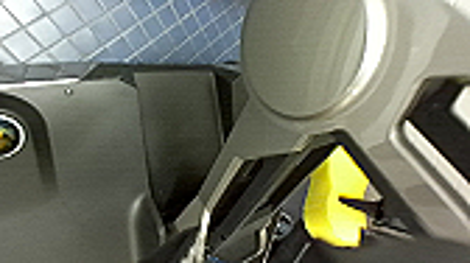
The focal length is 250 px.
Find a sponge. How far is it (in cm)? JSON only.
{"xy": [331, 211], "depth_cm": 52.1}
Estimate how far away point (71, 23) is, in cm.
52.7
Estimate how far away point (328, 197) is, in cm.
53.0
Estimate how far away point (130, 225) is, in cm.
40.3
